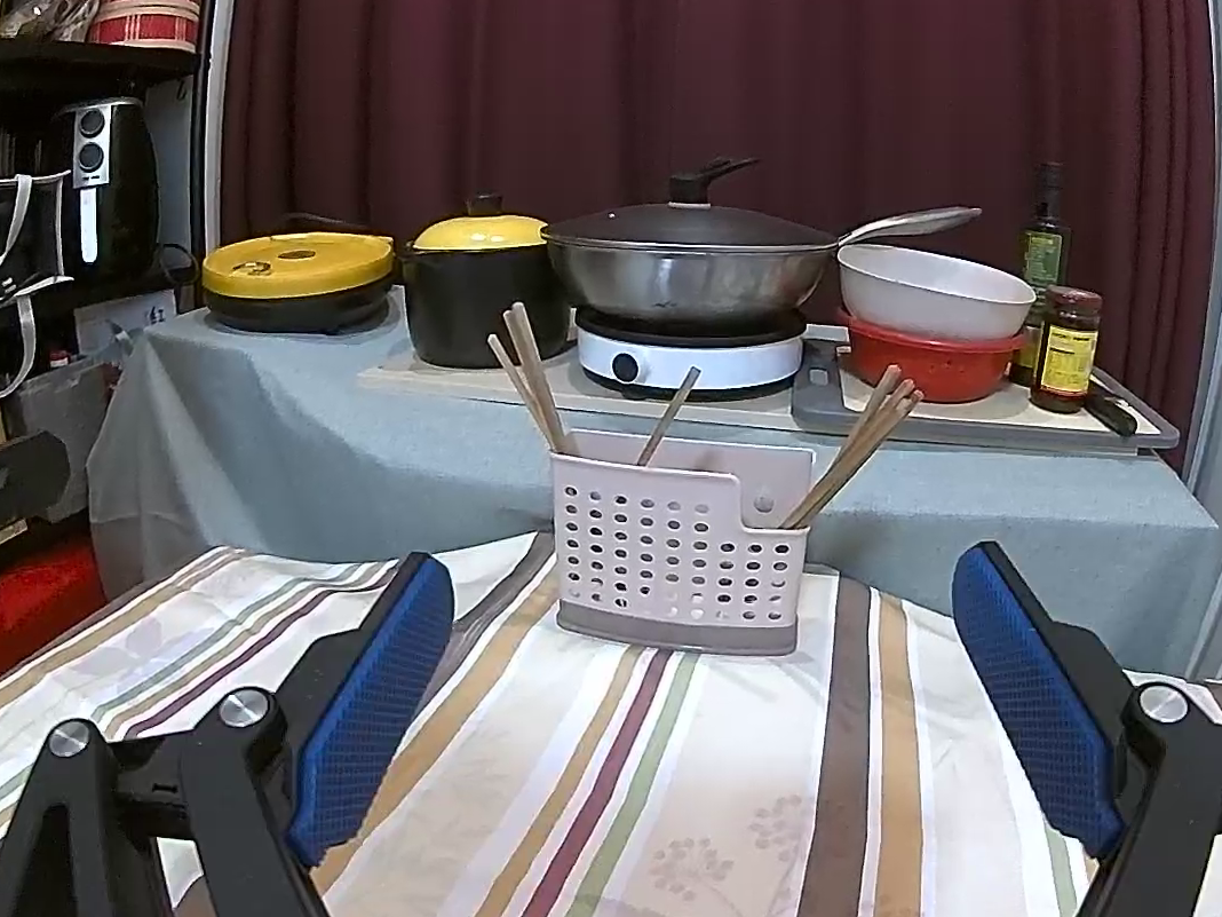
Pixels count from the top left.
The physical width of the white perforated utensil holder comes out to 18cm.
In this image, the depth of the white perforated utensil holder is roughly 49cm.
